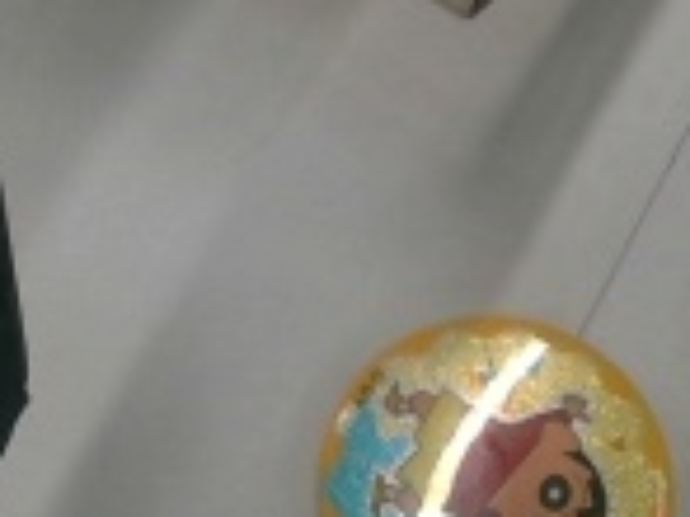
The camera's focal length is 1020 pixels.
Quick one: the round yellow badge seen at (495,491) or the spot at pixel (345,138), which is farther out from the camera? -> spot at pixel (345,138)
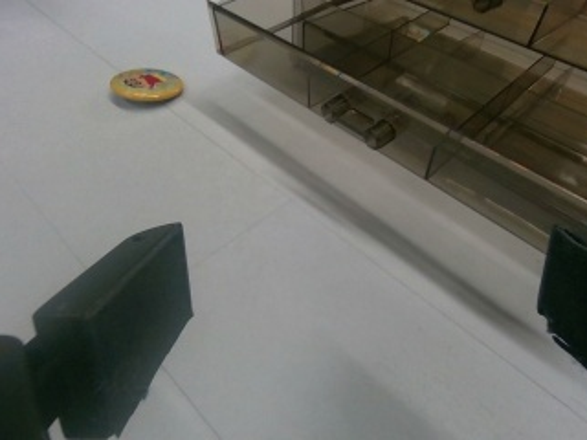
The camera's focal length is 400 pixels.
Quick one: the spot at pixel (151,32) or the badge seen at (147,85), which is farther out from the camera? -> spot at pixel (151,32)
